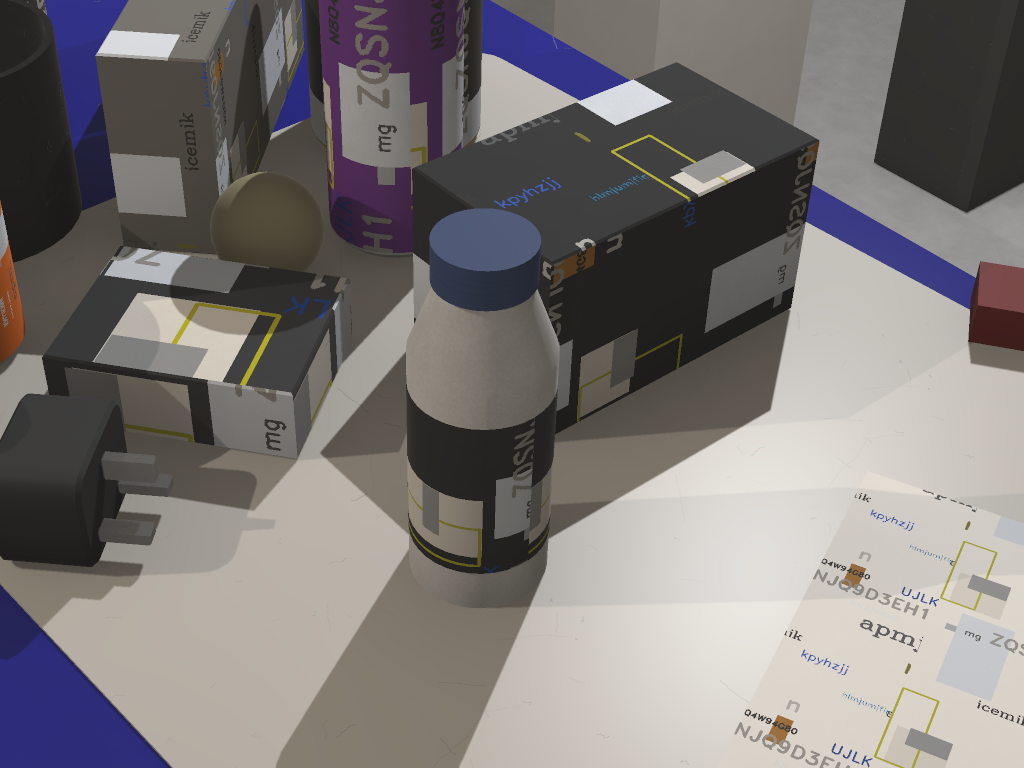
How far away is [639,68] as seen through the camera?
1761mm

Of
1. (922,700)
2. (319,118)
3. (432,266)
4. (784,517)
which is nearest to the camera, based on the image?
(432,266)

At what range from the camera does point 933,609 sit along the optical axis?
497 millimetres

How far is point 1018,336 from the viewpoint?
0.596 metres

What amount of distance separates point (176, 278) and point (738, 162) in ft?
0.659

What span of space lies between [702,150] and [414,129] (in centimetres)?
10.9

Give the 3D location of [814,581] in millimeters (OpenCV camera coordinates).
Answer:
(95, 62, 505)

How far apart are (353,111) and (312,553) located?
0.175 meters

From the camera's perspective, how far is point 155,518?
0.518 meters

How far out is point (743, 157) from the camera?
21.94 inches

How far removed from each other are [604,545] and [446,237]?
131 mm

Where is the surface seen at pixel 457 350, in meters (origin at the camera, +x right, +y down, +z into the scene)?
(-0.015, -0.009, 0.436)

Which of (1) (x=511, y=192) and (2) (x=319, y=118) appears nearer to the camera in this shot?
(1) (x=511, y=192)

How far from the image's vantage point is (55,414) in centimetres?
49.8

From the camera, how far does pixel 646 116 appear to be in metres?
0.577

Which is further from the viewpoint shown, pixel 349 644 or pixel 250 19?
pixel 250 19

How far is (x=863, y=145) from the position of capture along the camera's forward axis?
8.020 ft
